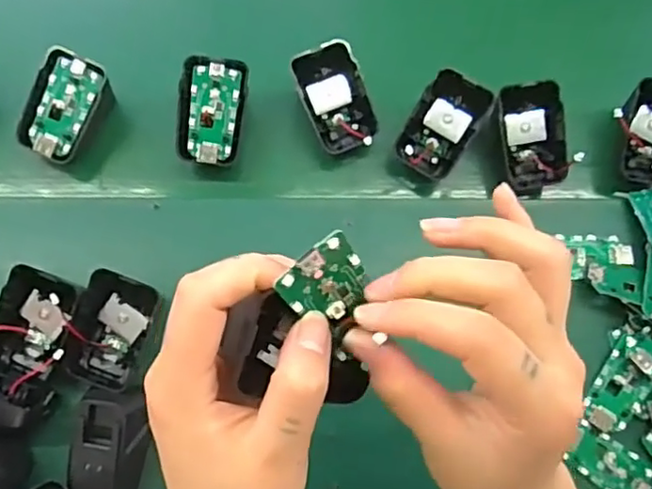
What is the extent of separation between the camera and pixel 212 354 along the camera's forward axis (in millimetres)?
222

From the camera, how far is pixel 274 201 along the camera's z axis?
1.416 ft

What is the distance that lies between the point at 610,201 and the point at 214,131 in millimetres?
280

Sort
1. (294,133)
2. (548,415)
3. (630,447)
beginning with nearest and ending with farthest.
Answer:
(548,415) < (630,447) < (294,133)

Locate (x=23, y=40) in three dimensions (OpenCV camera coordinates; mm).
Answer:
(-244, -163, 508)

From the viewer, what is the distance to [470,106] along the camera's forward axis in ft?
1.387

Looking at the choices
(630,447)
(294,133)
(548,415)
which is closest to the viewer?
(548,415)

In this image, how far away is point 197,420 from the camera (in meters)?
0.222

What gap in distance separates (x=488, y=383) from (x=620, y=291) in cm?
23.4

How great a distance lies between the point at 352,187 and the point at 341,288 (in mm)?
213

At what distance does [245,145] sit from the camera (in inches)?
17.63

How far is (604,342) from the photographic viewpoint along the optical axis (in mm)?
406

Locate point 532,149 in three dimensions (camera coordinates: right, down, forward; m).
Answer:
(0.145, -0.066, 0.437)

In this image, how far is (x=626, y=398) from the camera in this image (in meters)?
0.391

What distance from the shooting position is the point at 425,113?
0.431 m

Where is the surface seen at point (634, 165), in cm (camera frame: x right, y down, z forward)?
(22.0, -5.5, 44.4)

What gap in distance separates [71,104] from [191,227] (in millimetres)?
112

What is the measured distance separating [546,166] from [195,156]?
241mm

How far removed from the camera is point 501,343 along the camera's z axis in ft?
0.681

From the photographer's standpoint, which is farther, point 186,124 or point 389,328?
point 186,124

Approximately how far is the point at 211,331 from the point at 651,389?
308mm

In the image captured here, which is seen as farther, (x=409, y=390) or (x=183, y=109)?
(x=183, y=109)

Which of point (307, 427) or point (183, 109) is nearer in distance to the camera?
point (307, 427)
